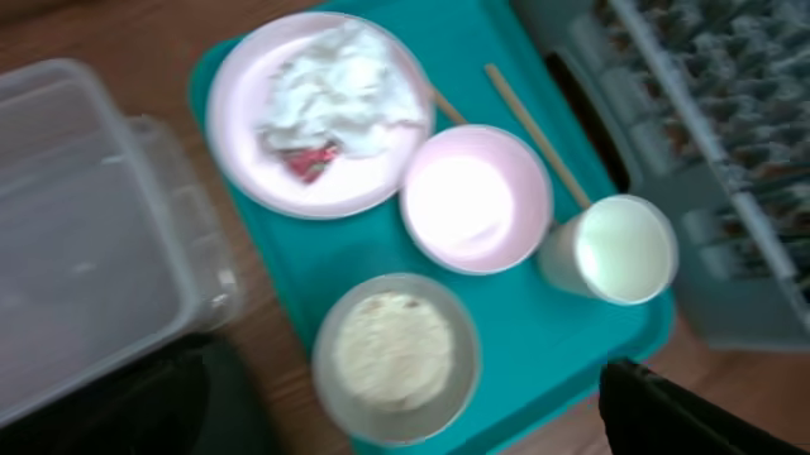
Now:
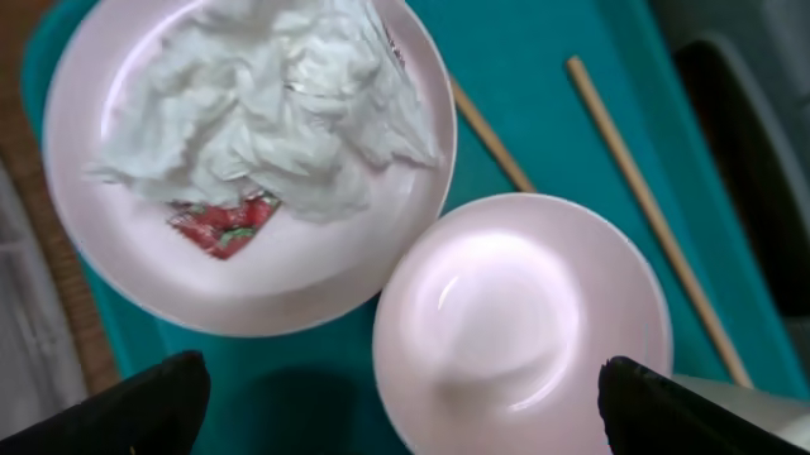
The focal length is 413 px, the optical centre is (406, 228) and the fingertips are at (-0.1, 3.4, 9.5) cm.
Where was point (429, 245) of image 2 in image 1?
[422, 160]
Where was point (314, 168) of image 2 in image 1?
[362, 124]
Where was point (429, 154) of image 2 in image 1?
[418, 118]
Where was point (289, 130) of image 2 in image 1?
[349, 104]
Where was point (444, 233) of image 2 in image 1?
[429, 151]
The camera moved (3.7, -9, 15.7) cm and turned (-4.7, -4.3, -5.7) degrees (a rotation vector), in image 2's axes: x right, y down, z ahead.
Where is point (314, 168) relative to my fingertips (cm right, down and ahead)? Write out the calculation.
In image 1: (362, 124)
Lens distortion: small
With the camera's turn undone = (362, 124) rotated by (4.7, 4.3, 5.7) degrees = (405, 85)
Disparity in x = 405 − 314 = 91 px
Pixels from centre = 405 − 406 = -1 px
Depth = (focal length × move right − pixels from centre × move ahead) ÷ disparity = (413 × 3.7 − (-1) × 15.7) ÷ 91 = (1528.1 − (-15.7)) ÷ 91 = 1543.8 ÷ 91 = 17.0 cm
Right of the camera = (x − centre x) × depth ÷ focal length = (314 − 406) × 17.0 ÷ 413 = -3.8 cm
Down from the camera = (y − centre y) × depth ÷ focal length = (168 − 228) × 17.0 ÷ 413 = -2.5 cm
Offset = (right, down, depth) − fingertips = (-3.8, -2.5, 17.0) − (-0.1, 3.4, 9.5) = (-3.7, -5.9, 7.5) cm
Between the fingers? no
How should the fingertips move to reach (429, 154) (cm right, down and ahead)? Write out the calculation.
In image 1: (418, 118)
Lens distortion: small
With the camera's turn undone = (418, 118) rotated by (4.7, 4.3, 5.7) degrees = (463, 83)
Disparity in y = 83 − 154 = -71 px
Pixels from centre = 83 − 228 = -145 px
Depth = (focal length × move down − pixels from centre × move ahead) ÷ disparity = (413 × (-9) − (-145) × 15.7) ÷ (-71) = (-3717 − (-2276.5)) ÷ (-71) = -1440.5 ÷ (-71) = 20.3 cm
Right of the camera = (x − centre x) × depth ÷ focal length = (429 − 406) × 20.3 ÷ 413 = 1.1 cm
Down from the camera = (y − centre y) × depth ÷ focal length = (154 − 228) × 20.3 ÷ 413 = -3.6 cm
Offset = (right, down, depth) − fingertips = (1.1, -3.6, 20.3) − (-0.1, 3.4, 9.5) = (1.2, -7.0, 10.8) cm
Between the fingers? no
